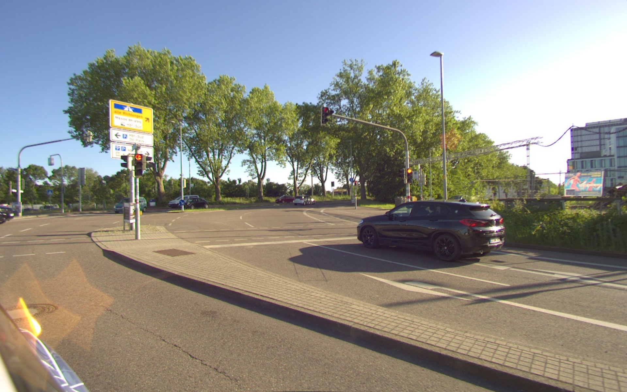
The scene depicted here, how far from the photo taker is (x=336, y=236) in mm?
13676

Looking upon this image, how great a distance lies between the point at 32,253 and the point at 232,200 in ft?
191

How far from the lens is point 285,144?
73.0m

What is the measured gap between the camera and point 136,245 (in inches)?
423

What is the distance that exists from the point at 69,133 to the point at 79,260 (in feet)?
145

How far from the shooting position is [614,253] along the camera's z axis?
28.5ft

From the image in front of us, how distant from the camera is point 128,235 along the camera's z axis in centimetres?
1380

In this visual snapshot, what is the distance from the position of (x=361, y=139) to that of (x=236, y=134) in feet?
102

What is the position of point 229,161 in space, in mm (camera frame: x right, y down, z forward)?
(-14325, -5806, 58893)

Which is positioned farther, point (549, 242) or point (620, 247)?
point (549, 242)

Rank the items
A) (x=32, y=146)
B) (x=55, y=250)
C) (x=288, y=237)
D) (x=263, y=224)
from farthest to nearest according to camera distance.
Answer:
(x=32, y=146), (x=263, y=224), (x=288, y=237), (x=55, y=250)

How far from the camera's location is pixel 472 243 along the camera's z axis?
7733mm

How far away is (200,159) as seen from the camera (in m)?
57.7

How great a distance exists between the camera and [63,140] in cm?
2828

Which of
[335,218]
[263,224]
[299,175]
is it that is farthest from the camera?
[299,175]

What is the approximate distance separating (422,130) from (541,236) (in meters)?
38.6

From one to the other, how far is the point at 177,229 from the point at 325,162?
6334 cm

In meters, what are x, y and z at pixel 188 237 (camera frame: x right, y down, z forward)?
(-4.79, 1.63, 12.97)

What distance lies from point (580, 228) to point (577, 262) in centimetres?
319

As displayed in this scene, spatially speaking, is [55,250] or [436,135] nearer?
[55,250]

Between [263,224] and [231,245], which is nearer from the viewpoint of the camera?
[231,245]

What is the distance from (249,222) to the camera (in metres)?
20.8

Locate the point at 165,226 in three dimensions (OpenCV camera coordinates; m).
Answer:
(-7.89, 1.68, 17.88)
